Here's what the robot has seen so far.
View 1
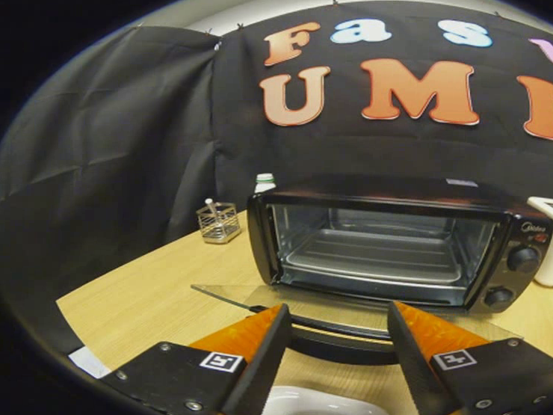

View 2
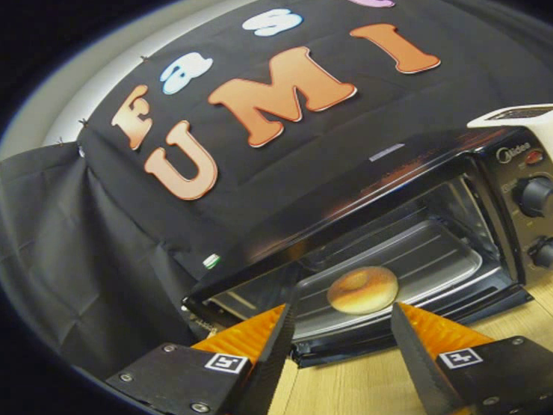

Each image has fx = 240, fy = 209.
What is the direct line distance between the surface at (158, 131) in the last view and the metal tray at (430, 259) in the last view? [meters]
Approximately 0.971 m.
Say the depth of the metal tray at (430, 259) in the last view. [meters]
Approximately 0.212 m.
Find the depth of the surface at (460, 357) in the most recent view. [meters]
Approximately 0.049 m.
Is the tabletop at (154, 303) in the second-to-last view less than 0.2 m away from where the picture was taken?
No.
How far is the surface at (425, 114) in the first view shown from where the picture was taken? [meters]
Approximately 0.630 m.
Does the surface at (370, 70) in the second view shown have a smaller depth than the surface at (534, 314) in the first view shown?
No.
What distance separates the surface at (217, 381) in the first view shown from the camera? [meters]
Approximately 0.062 m.
